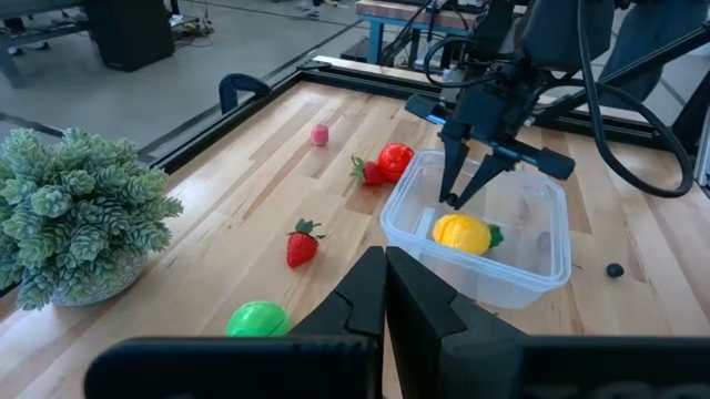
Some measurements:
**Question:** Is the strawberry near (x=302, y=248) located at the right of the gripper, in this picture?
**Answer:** Nope

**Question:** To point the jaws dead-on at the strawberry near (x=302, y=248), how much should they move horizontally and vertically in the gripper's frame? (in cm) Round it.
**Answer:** 7 cm left, 11 cm down

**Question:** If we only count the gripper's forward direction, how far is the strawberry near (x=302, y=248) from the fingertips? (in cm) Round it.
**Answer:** 23 cm

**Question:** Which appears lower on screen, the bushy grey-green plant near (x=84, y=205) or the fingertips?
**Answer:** The fingertips

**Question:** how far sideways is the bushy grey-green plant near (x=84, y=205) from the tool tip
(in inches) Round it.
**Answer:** 8 in left

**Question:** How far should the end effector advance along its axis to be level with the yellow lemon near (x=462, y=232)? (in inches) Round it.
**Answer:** 10 in

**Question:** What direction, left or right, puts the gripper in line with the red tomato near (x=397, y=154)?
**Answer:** Right

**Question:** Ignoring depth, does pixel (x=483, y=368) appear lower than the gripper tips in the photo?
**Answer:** Yep

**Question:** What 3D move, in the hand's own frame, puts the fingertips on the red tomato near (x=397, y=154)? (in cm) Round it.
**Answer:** 4 cm right, 5 cm down, 38 cm forward

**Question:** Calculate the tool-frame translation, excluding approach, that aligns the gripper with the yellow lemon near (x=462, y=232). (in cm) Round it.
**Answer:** 10 cm right, 10 cm down

